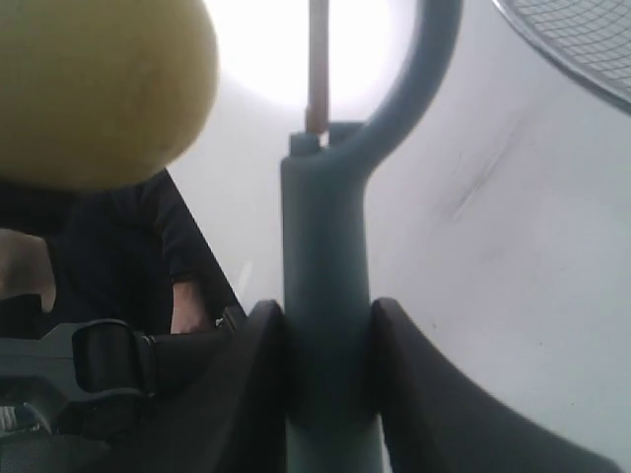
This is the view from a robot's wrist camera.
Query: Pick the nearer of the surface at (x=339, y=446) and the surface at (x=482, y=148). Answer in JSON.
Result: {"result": "surface at (x=339, y=446)"}
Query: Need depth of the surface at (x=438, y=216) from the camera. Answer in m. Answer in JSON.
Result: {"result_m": 0.309}
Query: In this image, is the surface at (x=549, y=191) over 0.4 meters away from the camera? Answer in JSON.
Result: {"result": false}
